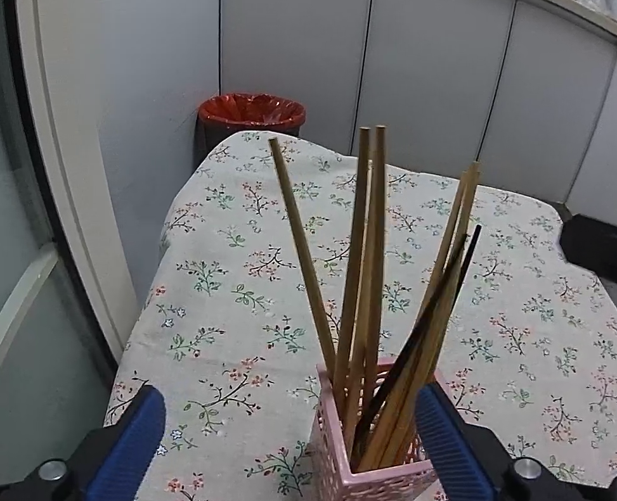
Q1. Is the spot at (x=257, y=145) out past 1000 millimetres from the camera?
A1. no

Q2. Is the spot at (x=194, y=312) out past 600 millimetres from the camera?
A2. no

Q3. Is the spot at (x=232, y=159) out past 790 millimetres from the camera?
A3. no

